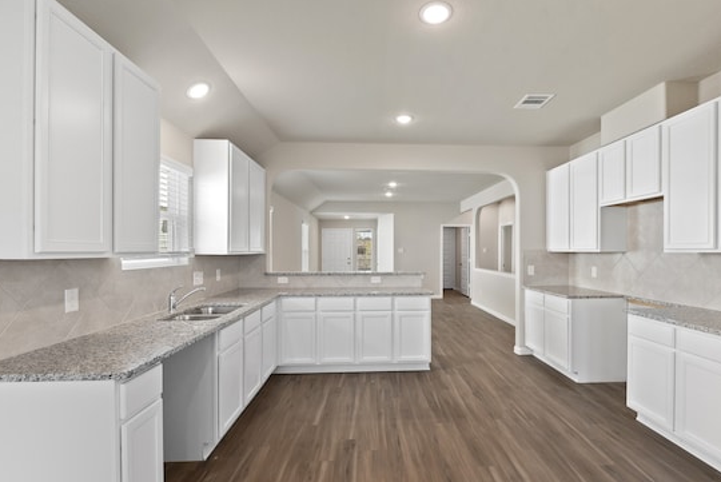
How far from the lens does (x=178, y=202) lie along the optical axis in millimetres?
3324

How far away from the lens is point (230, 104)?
336 centimetres

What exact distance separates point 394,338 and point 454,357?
1.06 meters

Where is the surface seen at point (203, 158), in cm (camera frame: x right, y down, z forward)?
(-138, -73, 354)

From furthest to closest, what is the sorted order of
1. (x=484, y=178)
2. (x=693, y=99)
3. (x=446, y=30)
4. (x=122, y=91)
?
(x=484, y=178)
(x=693, y=99)
(x=446, y=30)
(x=122, y=91)

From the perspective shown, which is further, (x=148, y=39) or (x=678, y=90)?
(x=678, y=90)

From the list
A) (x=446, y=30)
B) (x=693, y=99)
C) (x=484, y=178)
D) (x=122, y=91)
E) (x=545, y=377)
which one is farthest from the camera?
(x=484, y=178)

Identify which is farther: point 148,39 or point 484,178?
point 484,178

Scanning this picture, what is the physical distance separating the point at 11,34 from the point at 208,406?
6.79 feet

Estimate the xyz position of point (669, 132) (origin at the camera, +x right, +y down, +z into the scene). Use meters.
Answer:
(2.34, -0.82, 2.76)

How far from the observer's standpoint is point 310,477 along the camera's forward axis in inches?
88.0

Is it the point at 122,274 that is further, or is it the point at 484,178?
the point at 484,178

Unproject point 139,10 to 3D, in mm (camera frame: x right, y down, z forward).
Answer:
(-1113, -1172, 2079)

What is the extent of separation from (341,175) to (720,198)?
531 cm

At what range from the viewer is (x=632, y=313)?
2.81m

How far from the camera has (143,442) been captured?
1.63m

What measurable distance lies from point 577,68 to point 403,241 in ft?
25.2

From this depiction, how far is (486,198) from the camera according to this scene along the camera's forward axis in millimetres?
7994

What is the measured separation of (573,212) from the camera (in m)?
4.10

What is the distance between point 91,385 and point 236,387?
147cm

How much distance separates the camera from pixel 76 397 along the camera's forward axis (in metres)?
1.48

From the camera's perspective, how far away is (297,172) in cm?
635

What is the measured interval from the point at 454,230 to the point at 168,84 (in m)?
10.2
